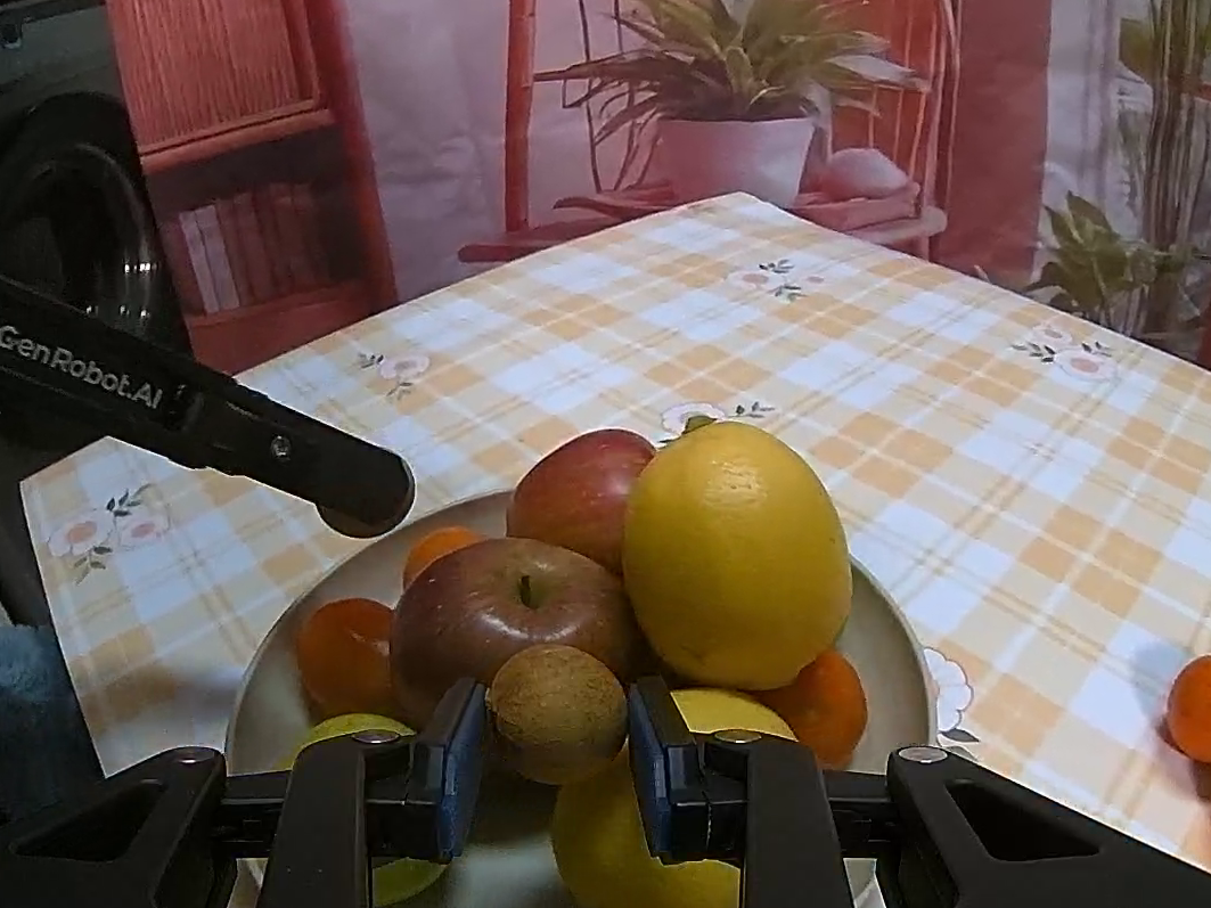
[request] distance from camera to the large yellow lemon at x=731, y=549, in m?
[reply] 0.181 m
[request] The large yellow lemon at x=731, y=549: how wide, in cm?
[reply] 5.3 cm
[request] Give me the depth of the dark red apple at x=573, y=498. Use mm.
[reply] 245 mm
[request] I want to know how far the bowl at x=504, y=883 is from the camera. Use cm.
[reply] 20.4 cm
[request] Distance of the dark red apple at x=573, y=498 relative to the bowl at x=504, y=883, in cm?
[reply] 10.9 cm
